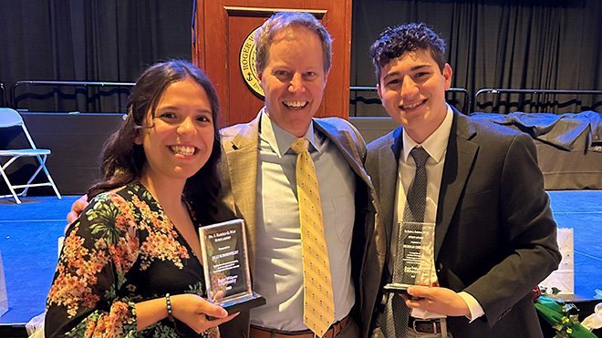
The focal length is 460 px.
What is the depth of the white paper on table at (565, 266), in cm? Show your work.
Edges: (560, 228), (559, 294)
Physical size ≈ 35.3 cm
Apparent size = √((560 - 559)² + (294 - 228)²) = 66 px
Distance = focal length · physical size / apparent size = 460 · 35.3 / 66 = 246.0 cm
